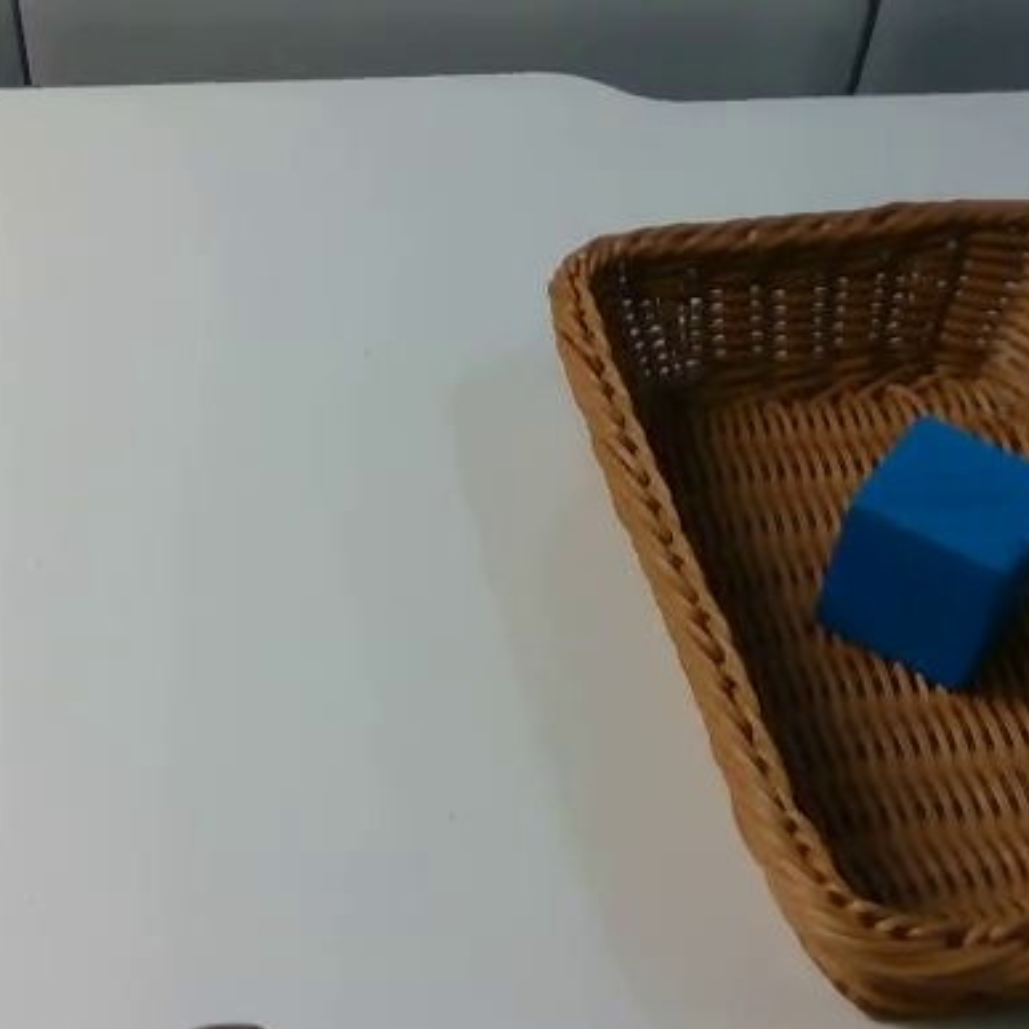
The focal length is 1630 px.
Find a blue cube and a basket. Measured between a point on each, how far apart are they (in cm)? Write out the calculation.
Blue cube: pixel (955, 517), depth ≈ 47.3 cm
Basket: pixel (971, 849), depth ≈ 46.4 cm
Offset in the image plane ≈ 9.5 cm
Depth offset = 47.3 − 46.4 = 0.9 cm
Total distance = √(offset in the image plane² + depth offset²) = √(9.5² + 0.9²) = 9.5 cm
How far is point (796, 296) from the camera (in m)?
0.58
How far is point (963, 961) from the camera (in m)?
0.38
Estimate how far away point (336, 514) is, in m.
0.57
